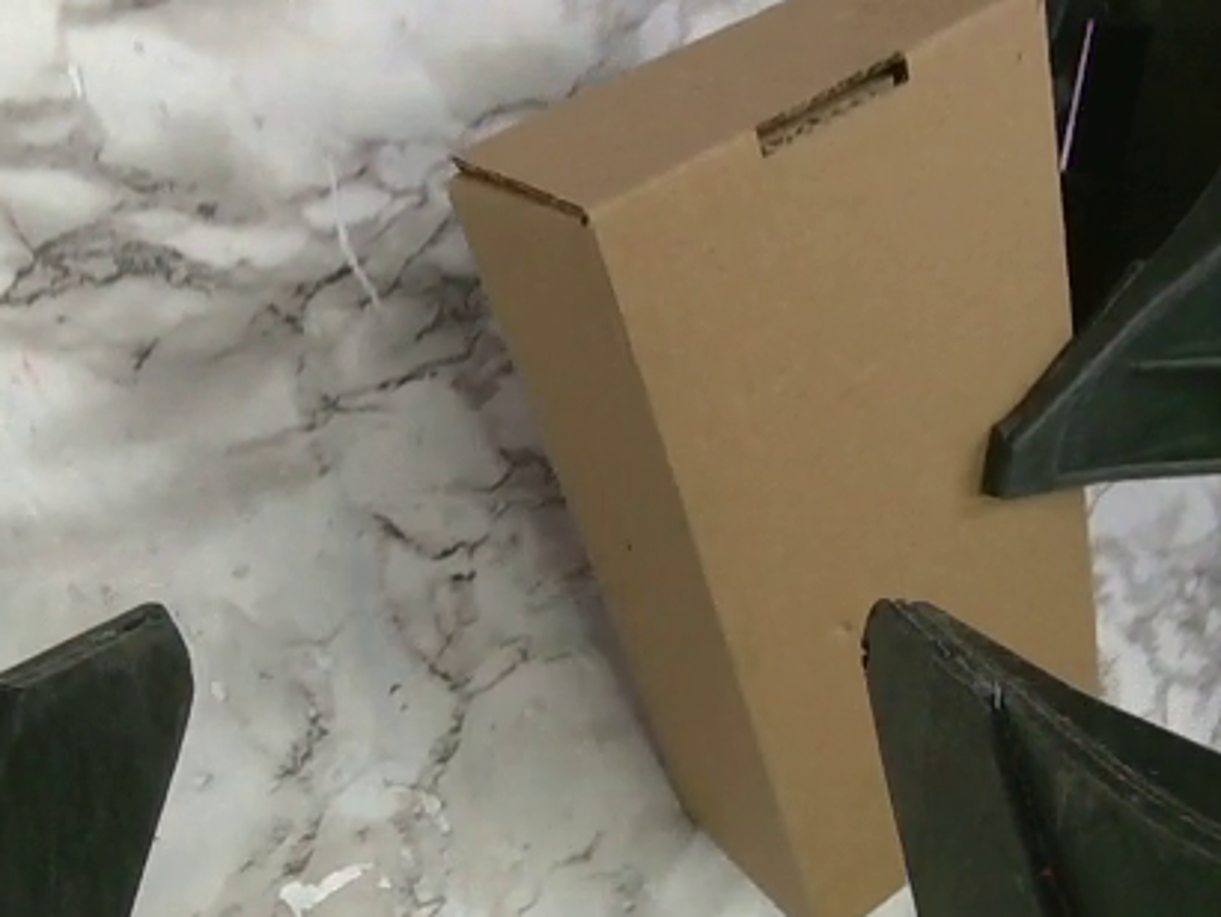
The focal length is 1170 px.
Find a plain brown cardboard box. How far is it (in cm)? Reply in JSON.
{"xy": [772, 272], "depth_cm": 18.7}
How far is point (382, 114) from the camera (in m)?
0.280
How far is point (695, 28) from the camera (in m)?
0.368
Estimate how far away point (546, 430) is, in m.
0.231
